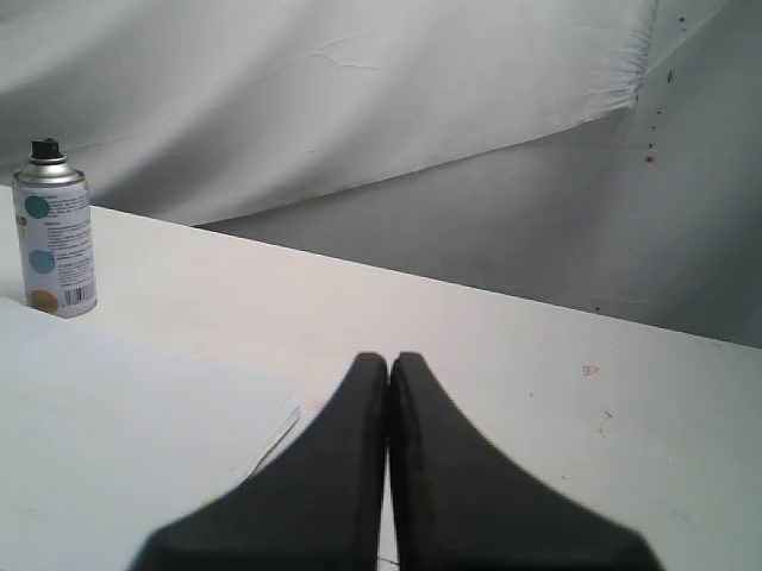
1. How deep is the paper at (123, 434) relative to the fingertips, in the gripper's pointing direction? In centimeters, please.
26.4 centimeters
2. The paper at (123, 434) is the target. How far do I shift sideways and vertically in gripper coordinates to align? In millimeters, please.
187 millimeters left, 197 millimeters down
